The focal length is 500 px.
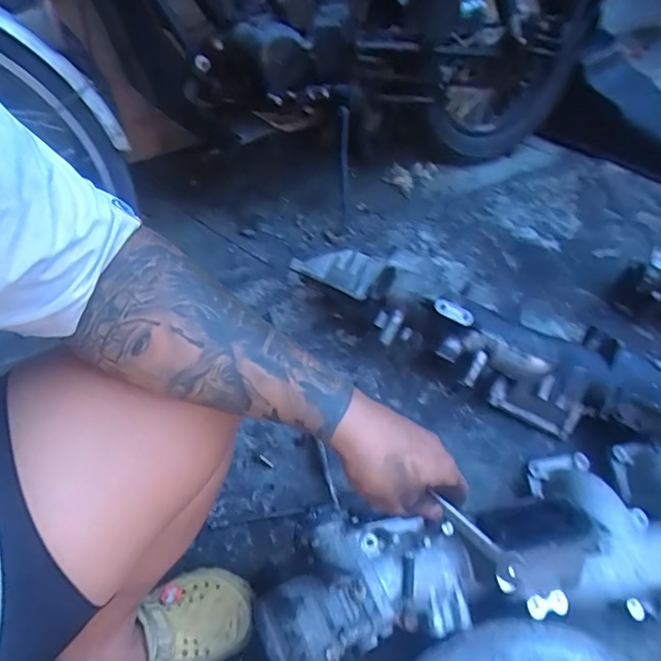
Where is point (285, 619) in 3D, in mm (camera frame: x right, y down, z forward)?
(-52, 332, 570)

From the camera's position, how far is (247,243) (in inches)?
45.76

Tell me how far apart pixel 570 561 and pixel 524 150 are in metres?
1.15

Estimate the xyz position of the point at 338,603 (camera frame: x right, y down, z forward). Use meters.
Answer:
(0.009, 0.325, 0.590)

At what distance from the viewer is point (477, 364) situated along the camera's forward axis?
821 millimetres

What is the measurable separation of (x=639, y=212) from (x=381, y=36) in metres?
0.84

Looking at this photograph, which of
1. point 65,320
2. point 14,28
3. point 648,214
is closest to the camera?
point 65,320

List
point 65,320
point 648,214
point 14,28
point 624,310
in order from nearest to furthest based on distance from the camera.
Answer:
point 65,320 < point 14,28 < point 624,310 < point 648,214

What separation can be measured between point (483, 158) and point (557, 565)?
3.888 feet

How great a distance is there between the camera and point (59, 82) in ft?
2.13

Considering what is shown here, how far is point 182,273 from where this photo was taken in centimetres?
36.5

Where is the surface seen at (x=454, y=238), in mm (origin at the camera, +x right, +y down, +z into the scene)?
(297, -220, 1183)

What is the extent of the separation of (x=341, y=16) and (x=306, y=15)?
79mm

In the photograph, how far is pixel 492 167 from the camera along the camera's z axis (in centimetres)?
141.0

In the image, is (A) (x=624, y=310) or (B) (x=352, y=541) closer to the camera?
(B) (x=352, y=541)

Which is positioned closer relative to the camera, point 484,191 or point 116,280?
point 116,280

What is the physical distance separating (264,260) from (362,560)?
729 mm

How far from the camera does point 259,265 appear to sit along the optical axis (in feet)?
3.77

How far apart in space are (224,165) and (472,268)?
700 mm

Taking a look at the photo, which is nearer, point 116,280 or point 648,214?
point 116,280

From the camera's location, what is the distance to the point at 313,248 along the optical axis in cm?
117.3

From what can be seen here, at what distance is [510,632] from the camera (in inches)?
22.84

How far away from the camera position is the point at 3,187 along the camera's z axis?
281mm
